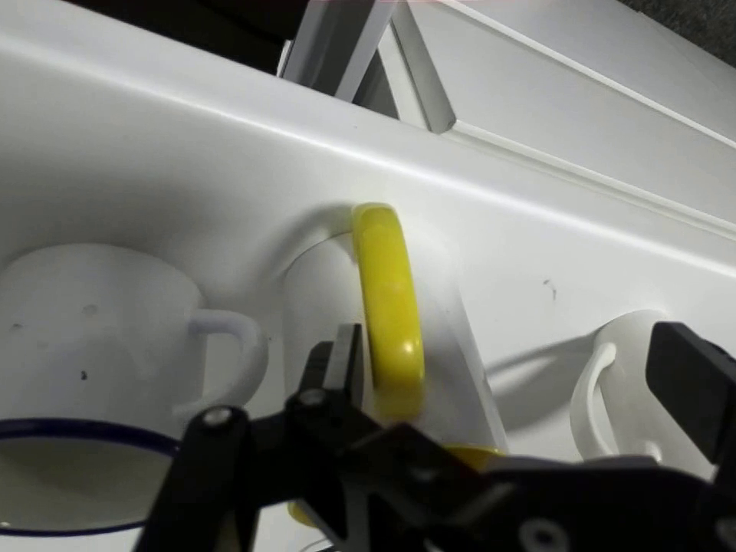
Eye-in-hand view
What distance is the blue-rimmed mug at (74, 365) from the camera at? Reply in plain English.

Estimated at 167 millimeters.

Between the blue-rimmed mug at (74, 365) and the yellow handle at (387, 298), how far is it? Reply in plain English.

Estimated: 99 millimeters.

depth of the spot at (43, 139)
Reply in plain English.

That's 170 millimeters.

